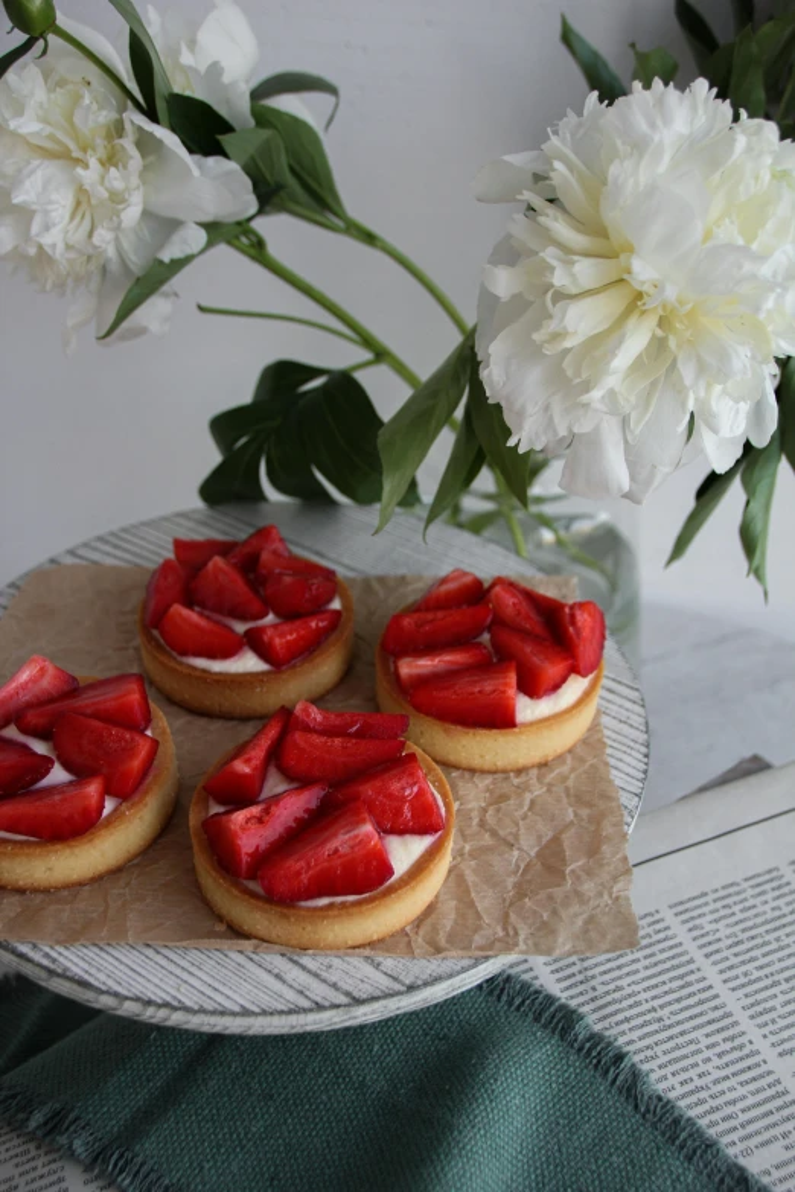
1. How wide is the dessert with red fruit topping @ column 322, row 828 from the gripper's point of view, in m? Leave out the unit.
0.081
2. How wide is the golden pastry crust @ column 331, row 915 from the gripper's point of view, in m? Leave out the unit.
0.077
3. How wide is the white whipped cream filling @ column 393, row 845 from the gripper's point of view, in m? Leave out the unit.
0.071
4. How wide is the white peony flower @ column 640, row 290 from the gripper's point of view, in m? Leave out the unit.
0.131
